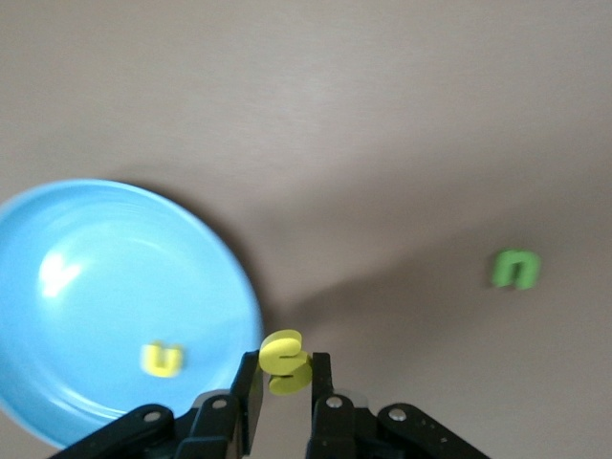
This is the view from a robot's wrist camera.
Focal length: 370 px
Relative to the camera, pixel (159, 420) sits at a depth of 4 in.
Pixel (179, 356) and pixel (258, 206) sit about 5 in from each other.
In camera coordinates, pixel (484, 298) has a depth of 10 in.
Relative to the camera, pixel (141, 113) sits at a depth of 9 in.
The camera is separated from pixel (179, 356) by 10 in.
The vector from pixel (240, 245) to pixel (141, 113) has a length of 4 in.
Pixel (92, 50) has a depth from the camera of 9 in.
